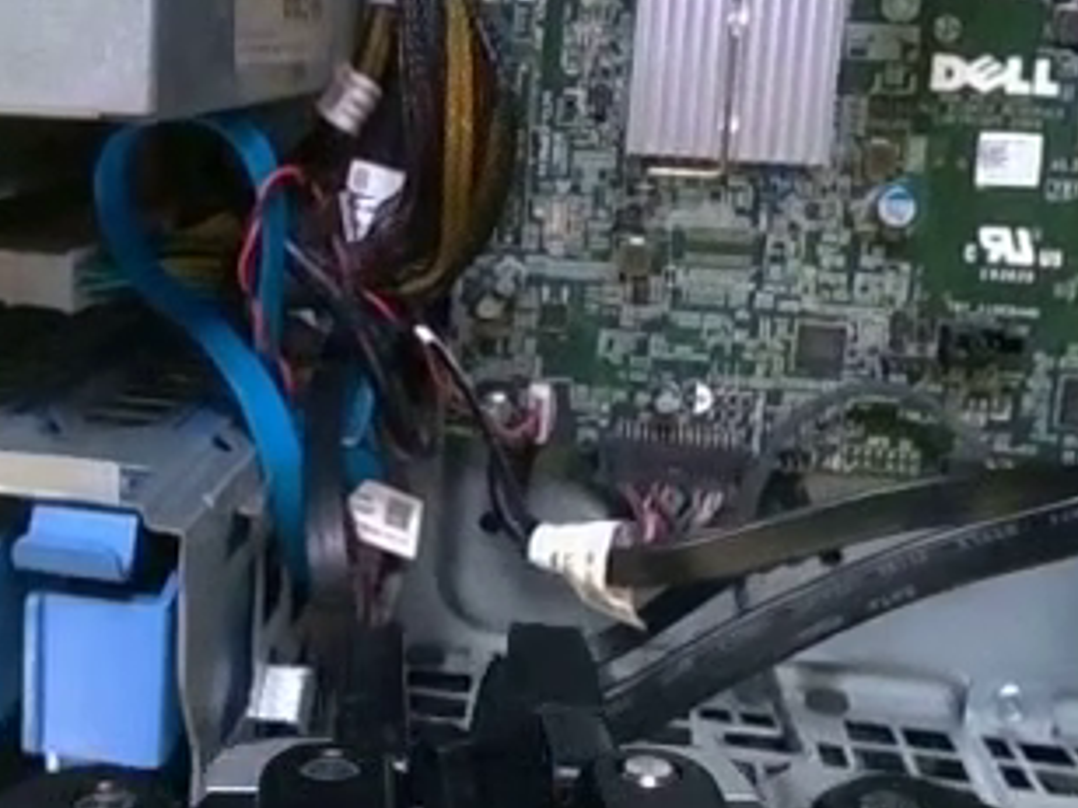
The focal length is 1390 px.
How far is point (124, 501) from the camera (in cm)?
20.1
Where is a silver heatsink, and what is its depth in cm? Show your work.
Pixel: (740, 47)
Opposite edges: (635, 58), (837, 71)
Size in pixels = sqrt((837 - 635)**2 + (71 - 58)**2) = 202 px
Actual size ~ 4.3 cm
Distance from the camera = focal length * actual size / size in pixels = 1390 * 4.3 / 202 = 29.6 cm
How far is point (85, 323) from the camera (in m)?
0.272
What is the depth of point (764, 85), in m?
0.297
